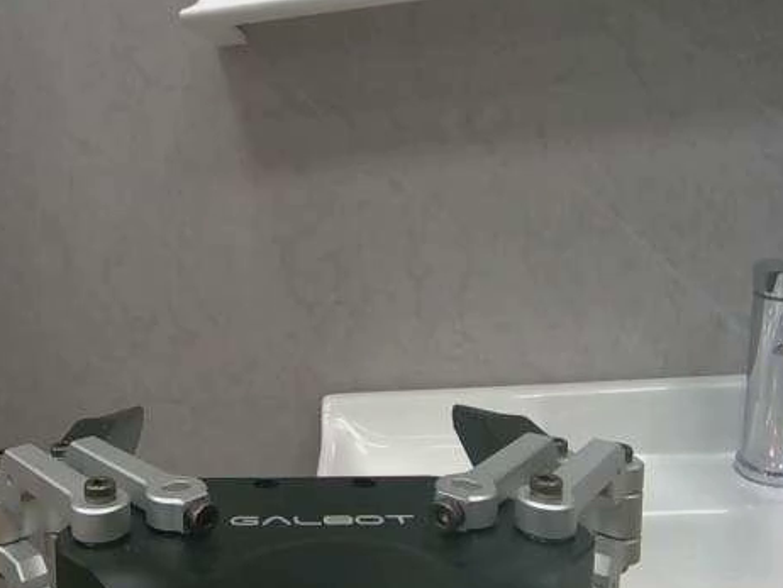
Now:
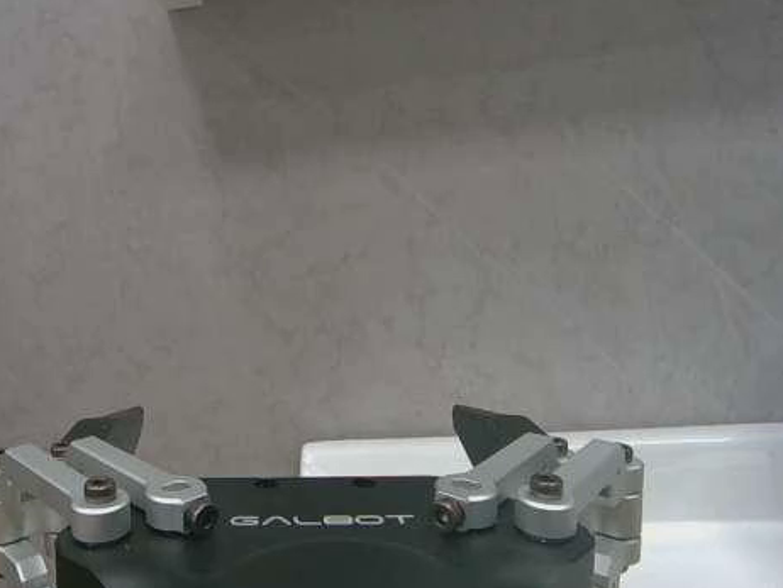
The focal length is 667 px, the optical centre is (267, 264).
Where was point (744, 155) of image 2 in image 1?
[673, 163]
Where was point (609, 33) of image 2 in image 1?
[566, 67]
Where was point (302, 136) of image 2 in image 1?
[324, 147]
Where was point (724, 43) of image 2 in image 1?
[655, 76]
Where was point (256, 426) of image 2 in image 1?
[285, 382]
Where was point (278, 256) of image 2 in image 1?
[304, 244]
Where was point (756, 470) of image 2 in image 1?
[684, 412]
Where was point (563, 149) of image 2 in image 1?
[531, 158]
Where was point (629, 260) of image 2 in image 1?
[584, 246]
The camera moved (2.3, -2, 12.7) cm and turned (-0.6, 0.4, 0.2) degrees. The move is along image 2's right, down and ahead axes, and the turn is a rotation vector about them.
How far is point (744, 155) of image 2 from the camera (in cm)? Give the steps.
Same point in image 1: (673, 163)
Lens distortion: small
Corrected for the turn = (673, 163) rotated by (0.6, -0.4, -0.2) degrees = (667, 155)
Shift in x = 667 − 744 = -77 px
Pixels from centre = 667 − 267 = 400 px
Depth = (focal length × move right − pixels from centre × move ahead) ÷ shift = (667 × 2.3 − 400 × 12.7) ÷ (-77) = (1534.1 − 5080) ÷ (-77) = -3545.9 ÷ (-77) = 46.1 cm
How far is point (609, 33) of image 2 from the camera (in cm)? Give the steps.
Same point in image 1: (566, 67)
Lens distortion: small
Corrected for the turn = (566, 67) rotated by (0.6, -0.4, -0.2) degrees = (561, 59)
Shift in x = 561 − 609 = -48 px
Pixels from centre = 561 − 267 = 294 px
Depth = (focal length × move right − pixels from centre × move ahead) ÷ shift = (667 × 2.3 − 294 × 12.7) ÷ (-48) = (1534.1 − 3733.8) ÷ (-48) = -2199.7 ÷ (-48) = 45.8 cm
